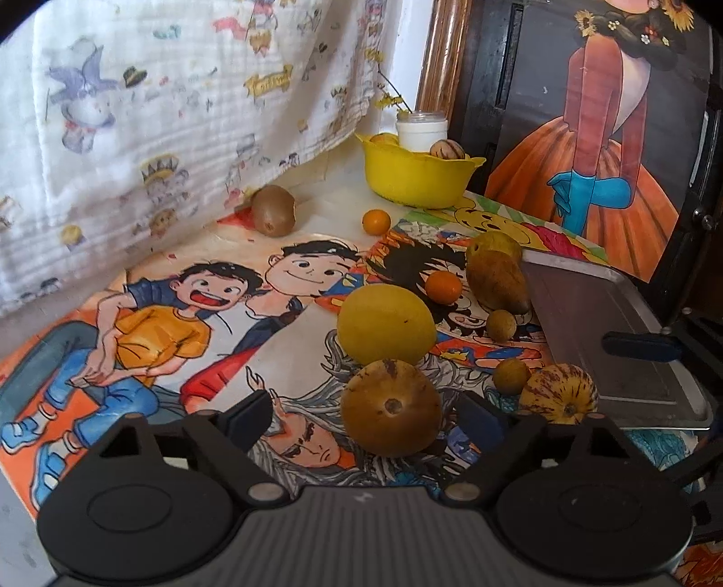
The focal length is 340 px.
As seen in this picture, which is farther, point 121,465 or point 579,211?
point 579,211

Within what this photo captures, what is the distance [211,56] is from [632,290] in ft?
1.780

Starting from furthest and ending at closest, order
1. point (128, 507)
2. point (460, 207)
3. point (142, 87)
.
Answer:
1. point (460, 207)
2. point (142, 87)
3. point (128, 507)

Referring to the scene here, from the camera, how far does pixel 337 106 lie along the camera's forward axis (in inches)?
15.35

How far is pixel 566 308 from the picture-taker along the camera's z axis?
0.327 metres

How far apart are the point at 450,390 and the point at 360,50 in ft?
1.563

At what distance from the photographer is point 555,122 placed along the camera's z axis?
0.650 metres

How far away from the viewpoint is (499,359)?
246 mm

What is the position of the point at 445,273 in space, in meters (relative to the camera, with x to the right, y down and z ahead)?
(0.074, -0.035, 0.293)

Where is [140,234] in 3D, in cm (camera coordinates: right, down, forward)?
(-16.5, -5.8, 20.3)

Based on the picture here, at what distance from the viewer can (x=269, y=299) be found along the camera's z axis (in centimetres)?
26.4

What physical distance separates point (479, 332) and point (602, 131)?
2.578 feet

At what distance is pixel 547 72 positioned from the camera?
58.5cm

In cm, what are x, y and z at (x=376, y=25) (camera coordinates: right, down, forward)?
(2.0, -45.2, 38.0)

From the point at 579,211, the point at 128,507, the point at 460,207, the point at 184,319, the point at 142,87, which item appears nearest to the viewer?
the point at 128,507

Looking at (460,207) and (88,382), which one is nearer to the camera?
(88,382)

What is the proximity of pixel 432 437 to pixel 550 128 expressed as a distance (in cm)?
86.3

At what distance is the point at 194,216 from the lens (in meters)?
0.259

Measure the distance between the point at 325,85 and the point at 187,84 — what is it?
24.3cm

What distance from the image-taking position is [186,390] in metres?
0.175

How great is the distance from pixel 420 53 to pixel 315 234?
0.479m

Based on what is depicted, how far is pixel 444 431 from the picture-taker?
179 mm

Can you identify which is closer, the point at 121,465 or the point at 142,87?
the point at 121,465
